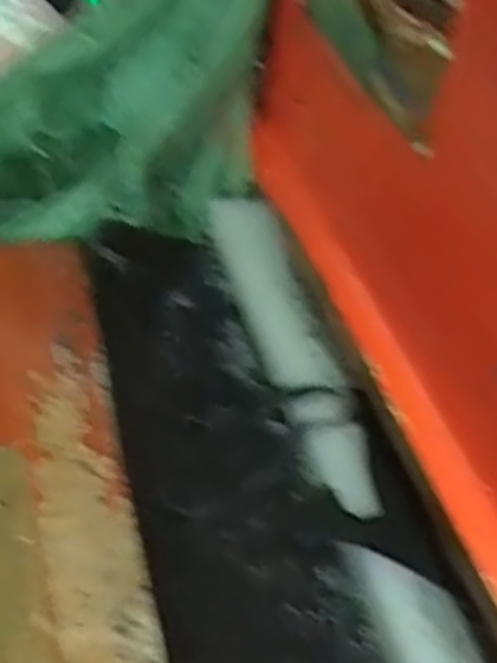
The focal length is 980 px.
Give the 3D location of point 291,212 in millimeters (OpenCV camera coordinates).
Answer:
(37, -103, 857)

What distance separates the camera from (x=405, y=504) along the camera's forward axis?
2.091ft

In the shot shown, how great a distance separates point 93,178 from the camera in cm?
87.6

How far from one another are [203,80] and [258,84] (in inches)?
2.09

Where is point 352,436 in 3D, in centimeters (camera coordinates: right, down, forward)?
(7.3, 7.4, 68.5)

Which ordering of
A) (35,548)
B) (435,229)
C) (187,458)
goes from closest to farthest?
(35,548)
(435,229)
(187,458)

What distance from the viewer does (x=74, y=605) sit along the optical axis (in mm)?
585

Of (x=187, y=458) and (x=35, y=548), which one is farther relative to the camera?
(x=187, y=458)

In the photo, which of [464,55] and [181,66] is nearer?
[464,55]

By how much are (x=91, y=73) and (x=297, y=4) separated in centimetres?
19.8

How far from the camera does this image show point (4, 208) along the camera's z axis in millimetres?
921

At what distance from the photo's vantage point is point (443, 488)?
2.011 ft

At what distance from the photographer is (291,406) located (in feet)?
2.32

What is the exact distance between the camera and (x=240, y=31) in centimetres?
93.9

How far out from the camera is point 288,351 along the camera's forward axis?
0.80m

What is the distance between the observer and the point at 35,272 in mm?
878

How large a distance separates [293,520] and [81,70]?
19.08 inches

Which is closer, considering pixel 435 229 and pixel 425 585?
pixel 425 585

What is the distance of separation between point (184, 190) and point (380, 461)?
0.39 meters

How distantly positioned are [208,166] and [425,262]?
330 millimetres

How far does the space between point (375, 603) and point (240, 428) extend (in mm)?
190

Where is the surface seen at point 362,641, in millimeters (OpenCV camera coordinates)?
(73, 198, 615)

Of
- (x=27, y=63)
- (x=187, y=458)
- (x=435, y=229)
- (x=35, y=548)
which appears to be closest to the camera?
(x=35, y=548)
